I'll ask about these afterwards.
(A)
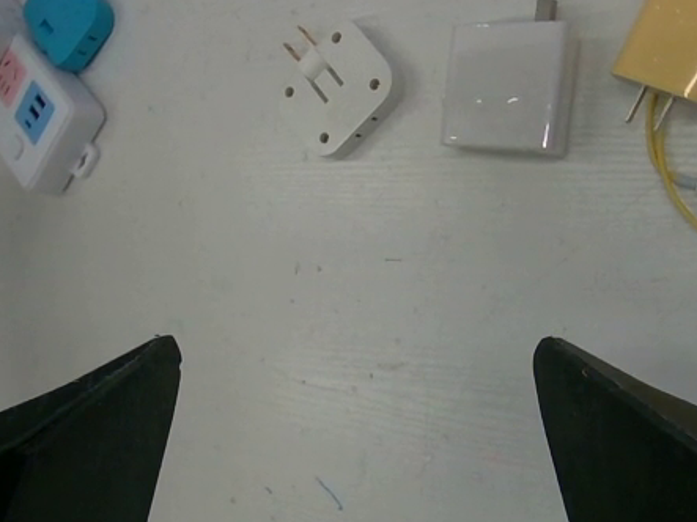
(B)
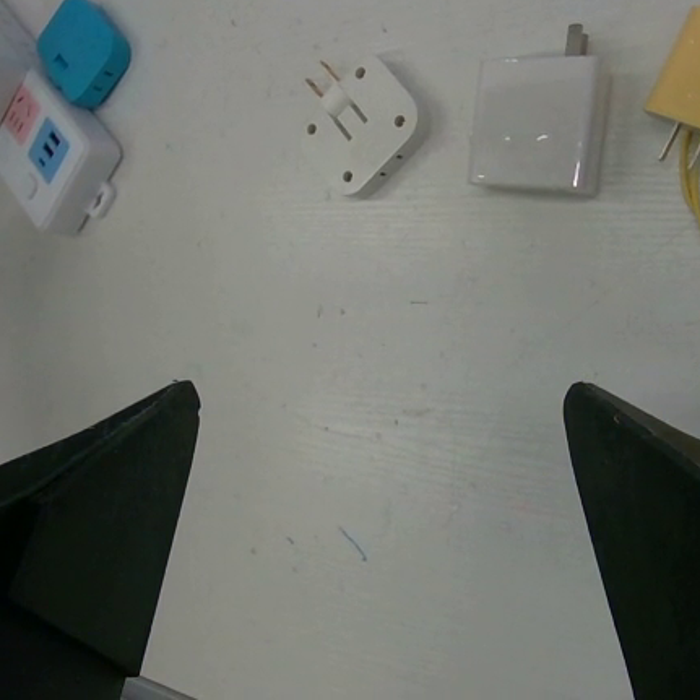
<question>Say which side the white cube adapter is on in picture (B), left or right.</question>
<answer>right</answer>
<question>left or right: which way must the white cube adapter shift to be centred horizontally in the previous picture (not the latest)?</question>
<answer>left</answer>
